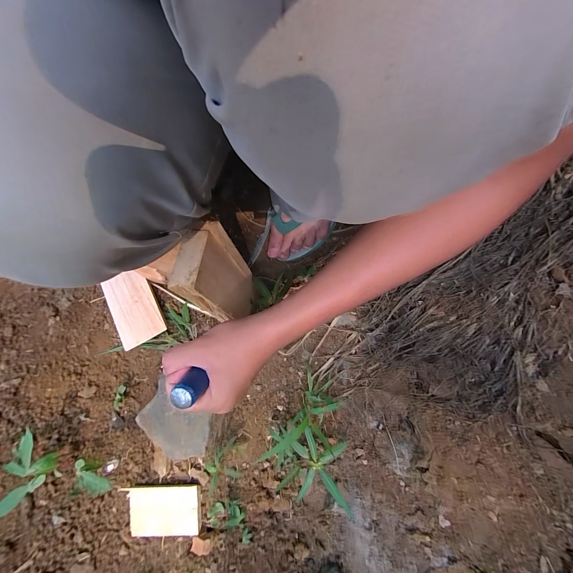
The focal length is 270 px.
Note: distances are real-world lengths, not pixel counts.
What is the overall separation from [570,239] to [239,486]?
557 mm

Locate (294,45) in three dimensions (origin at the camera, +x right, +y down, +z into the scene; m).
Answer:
(0.002, -0.055, 0.061)

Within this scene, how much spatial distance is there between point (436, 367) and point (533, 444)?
0.408ft

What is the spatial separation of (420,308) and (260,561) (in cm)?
43.7

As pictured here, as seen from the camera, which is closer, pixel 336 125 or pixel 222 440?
pixel 336 125

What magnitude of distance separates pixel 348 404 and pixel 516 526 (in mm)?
213

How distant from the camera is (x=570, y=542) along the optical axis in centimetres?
28.8

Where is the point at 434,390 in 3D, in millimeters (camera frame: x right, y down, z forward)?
(195, 137, 355)

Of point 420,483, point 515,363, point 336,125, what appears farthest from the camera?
point 420,483

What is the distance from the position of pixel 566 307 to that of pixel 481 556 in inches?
12.06

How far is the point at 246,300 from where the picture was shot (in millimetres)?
428

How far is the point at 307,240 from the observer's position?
46.0cm

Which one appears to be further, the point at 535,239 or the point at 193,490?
the point at 193,490

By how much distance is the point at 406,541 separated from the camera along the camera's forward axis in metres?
0.35

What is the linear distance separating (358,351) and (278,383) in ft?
0.46

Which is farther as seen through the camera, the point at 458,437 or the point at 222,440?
the point at 222,440

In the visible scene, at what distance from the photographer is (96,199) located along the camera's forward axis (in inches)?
5.34

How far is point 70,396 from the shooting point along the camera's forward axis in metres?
0.41

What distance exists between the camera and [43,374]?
415 millimetres

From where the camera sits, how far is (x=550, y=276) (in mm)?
328

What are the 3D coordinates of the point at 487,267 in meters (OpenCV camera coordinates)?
(0.271, -0.026, 0.363)

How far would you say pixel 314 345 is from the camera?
43.9cm

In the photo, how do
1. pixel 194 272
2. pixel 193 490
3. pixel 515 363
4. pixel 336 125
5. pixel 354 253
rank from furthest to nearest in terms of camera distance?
1. pixel 193 490
2. pixel 515 363
3. pixel 194 272
4. pixel 354 253
5. pixel 336 125
